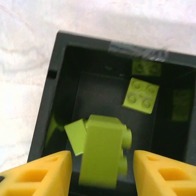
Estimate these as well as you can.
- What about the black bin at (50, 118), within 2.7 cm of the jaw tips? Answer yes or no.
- No
